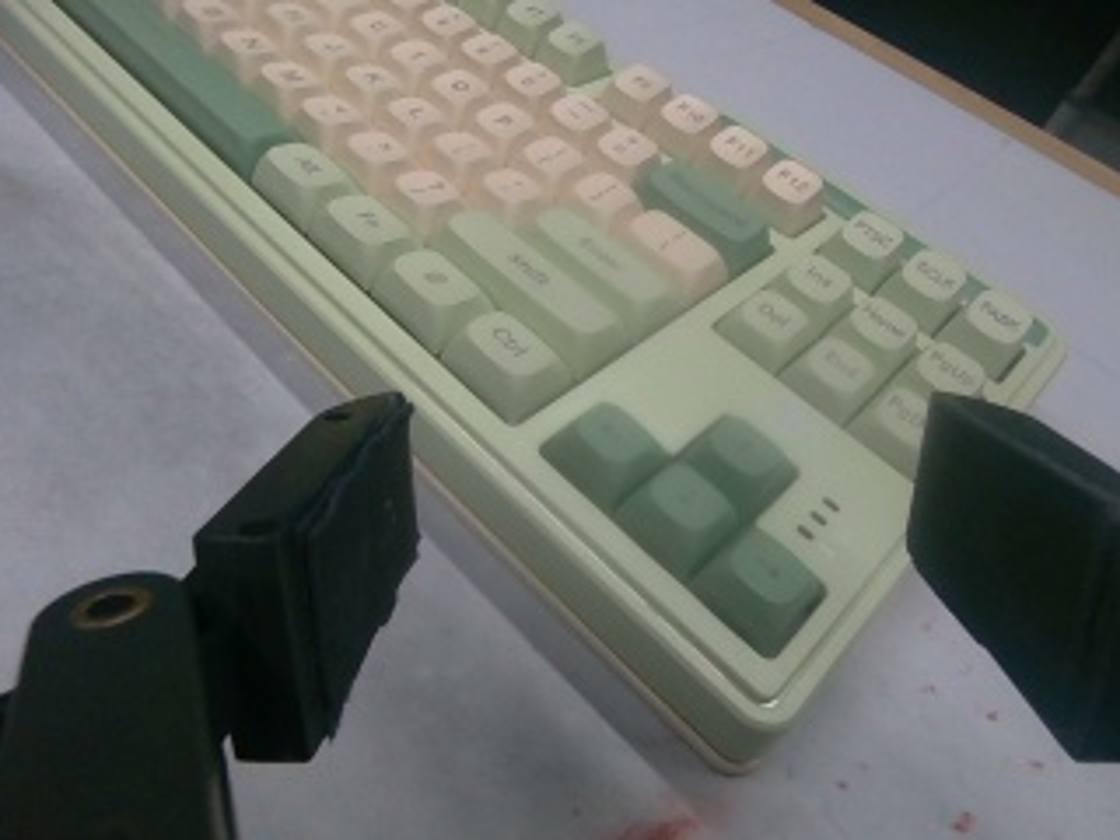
Do you know how wide one of the dark green arrow keys is in cm? Number only. Answer: 1.6
Estimate how far from the lens the dark green arrow keys is. Measure in cm. Number only. Answer: 13.7
